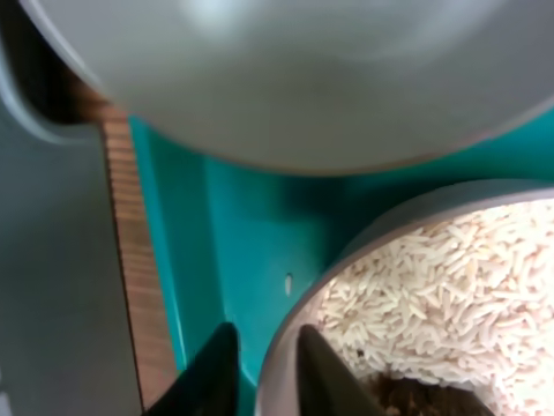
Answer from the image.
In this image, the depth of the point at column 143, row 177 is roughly 11.6cm.
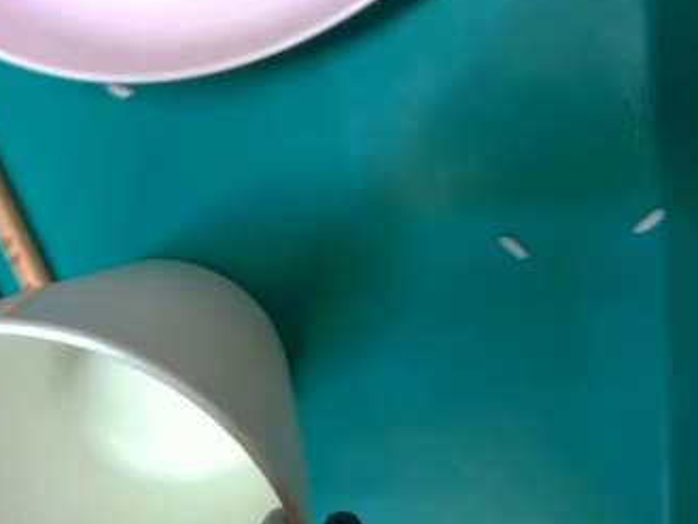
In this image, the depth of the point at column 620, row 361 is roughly 14.5cm.
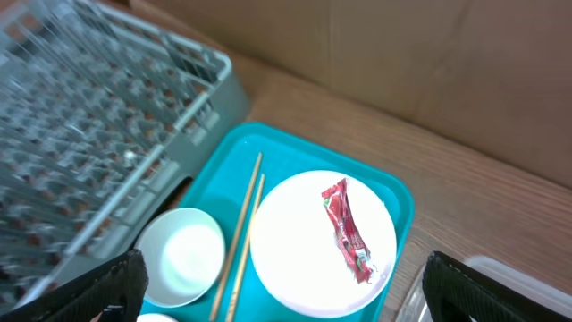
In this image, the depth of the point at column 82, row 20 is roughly 60.0cm.
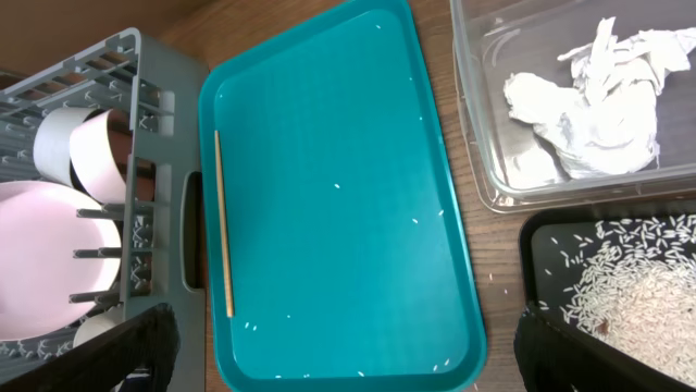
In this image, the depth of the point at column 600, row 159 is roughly 26.0cm.
